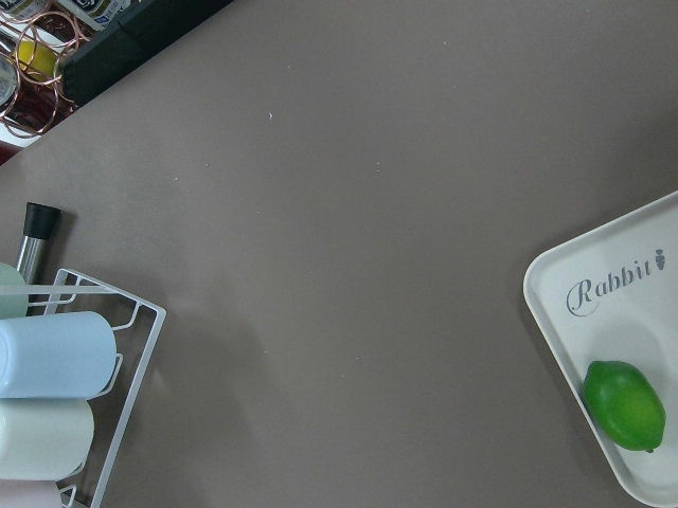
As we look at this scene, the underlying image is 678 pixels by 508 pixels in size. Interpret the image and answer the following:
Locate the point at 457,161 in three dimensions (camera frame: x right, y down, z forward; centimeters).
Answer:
(10.7, -8.7, 44.7)

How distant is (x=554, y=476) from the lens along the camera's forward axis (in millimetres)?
409

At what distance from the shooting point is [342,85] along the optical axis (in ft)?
1.565

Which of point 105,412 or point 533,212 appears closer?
point 533,212

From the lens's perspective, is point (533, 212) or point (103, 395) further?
point (103, 395)

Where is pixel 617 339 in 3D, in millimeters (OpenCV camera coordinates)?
(228, 68, 405)

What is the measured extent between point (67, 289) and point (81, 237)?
0.108 metres

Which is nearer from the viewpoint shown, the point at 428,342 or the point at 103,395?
the point at 428,342

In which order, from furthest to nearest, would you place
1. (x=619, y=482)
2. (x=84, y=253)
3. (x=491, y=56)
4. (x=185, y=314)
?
(x=84, y=253), (x=185, y=314), (x=491, y=56), (x=619, y=482)

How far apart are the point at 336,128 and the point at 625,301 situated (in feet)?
0.971

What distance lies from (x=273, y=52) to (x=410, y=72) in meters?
0.141

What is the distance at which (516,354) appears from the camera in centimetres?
42.3

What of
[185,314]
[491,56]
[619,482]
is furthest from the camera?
[185,314]

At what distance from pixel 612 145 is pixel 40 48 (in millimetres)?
667

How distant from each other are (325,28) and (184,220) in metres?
0.239

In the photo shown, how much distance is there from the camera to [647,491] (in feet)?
1.279

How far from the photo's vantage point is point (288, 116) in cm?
48.8

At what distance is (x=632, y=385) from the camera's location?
0.362m

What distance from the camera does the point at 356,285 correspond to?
1.509 ft

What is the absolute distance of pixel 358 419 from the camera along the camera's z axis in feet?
1.477

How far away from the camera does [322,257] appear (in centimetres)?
46.9

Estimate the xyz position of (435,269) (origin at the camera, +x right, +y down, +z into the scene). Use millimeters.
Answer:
(87, 11, 444)

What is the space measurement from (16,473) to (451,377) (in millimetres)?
359
